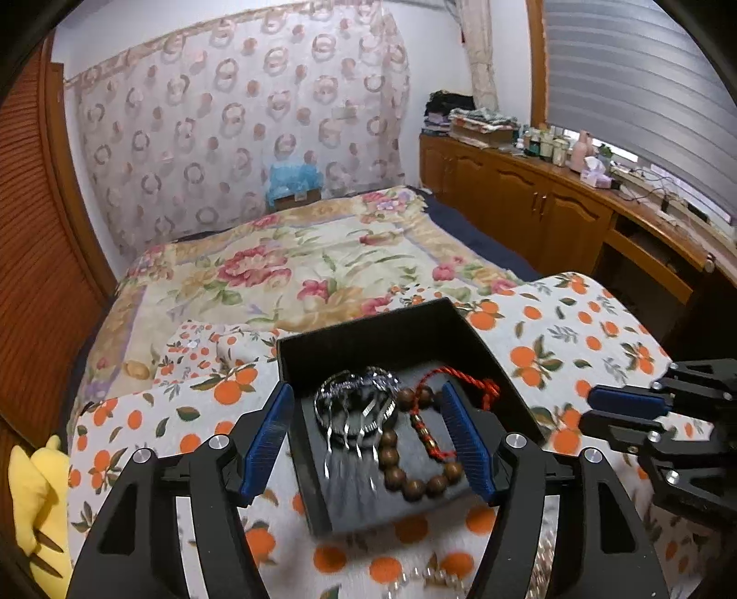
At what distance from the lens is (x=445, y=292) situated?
736 millimetres

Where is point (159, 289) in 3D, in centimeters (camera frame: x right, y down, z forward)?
(-76.4, -8.9, 82.7)

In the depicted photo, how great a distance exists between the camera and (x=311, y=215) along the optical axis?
3.830 ft

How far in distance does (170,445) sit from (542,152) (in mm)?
1927

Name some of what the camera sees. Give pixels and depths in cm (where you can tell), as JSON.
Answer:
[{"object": "orange-print cloth", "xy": [576, 331], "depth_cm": 24.5}, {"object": "black open box", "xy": [369, 331], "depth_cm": 20.0}, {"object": "yellow plush toy", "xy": [32, 498]}, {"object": "red cord charm", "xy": [490, 389]}, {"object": "brown wooden bead bracelet", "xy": [415, 485]}, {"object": "silver metal bracelet", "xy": [357, 405]}]

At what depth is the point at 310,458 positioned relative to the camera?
163 millimetres

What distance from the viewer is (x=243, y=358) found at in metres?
0.491

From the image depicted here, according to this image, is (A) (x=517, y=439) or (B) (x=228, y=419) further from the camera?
(B) (x=228, y=419)

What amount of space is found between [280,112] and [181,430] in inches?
75.60

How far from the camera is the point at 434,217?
3.720ft

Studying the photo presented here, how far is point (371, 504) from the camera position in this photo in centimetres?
15.0

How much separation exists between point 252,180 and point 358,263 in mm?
1305

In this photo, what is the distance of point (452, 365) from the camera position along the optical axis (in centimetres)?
21.7

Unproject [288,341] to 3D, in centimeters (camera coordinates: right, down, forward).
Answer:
(-5.4, 1.8, 18.4)

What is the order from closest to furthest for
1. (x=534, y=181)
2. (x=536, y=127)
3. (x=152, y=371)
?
(x=152, y=371) < (x=534, y=181) < (x=536, y=127)

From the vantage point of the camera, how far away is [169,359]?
1.856ft

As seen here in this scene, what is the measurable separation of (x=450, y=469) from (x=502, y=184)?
62.17 inches

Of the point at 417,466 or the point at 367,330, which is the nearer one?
the point at 417,466
